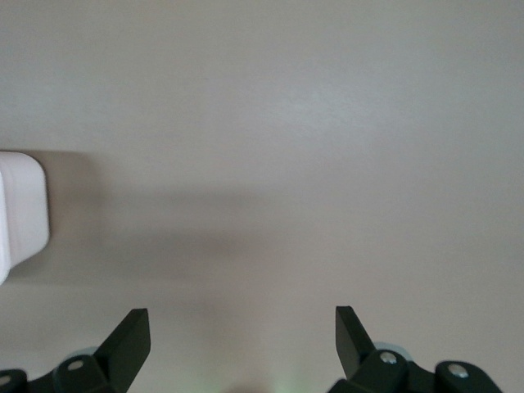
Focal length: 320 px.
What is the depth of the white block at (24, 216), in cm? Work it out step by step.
Actual size ≈ 18.6 cm
Opposite edges: (24, 154), (24, 259)
Apparent size = 259 - 154 = 105 px
Depth = focal length × actual size / apparent size = 320 × 18.6 / 105 = 56.7 cm
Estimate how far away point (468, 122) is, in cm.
55.6
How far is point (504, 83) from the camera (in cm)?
54.3
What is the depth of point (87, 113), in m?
0.577
